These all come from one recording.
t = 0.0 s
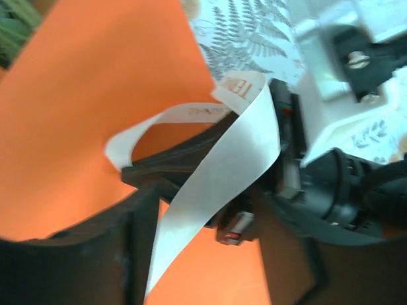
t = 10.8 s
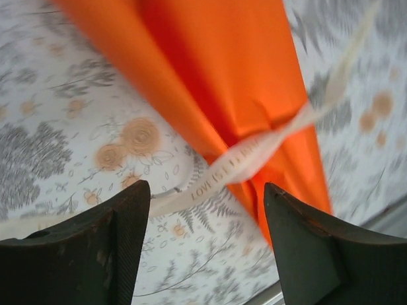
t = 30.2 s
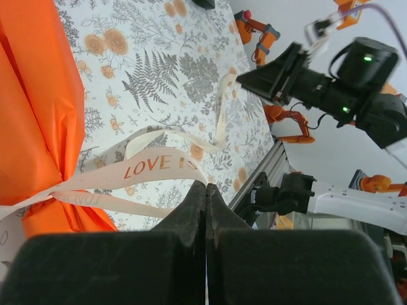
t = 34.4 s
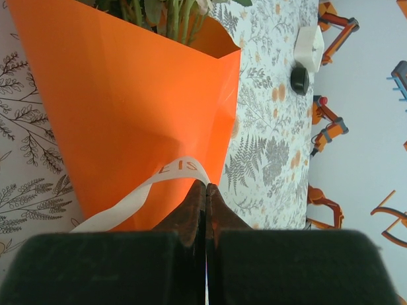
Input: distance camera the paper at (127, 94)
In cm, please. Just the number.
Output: 14.6
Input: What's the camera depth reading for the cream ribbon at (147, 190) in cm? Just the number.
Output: 16.2
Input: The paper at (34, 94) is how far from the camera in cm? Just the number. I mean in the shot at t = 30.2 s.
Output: 22.5
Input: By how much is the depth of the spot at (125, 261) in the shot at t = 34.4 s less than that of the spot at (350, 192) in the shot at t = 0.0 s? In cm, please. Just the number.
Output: 12.4
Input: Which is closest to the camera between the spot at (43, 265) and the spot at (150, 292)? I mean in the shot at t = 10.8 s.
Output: spot at (43, 265)
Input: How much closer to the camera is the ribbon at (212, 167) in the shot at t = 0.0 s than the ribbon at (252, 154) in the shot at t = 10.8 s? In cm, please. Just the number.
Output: 13.0
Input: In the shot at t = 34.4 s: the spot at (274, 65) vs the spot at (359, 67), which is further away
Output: spot at (359, 67)
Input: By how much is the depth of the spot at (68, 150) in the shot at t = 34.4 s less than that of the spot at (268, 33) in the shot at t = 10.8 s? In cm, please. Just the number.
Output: 12.4
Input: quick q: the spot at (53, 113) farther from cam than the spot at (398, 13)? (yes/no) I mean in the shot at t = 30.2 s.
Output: No
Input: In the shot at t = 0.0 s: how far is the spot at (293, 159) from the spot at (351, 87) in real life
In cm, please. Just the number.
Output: 4.2
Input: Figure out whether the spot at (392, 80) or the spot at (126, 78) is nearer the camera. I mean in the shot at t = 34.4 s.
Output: spot at (126, 78)
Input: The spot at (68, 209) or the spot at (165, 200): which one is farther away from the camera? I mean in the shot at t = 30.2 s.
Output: spot at (165, 200)
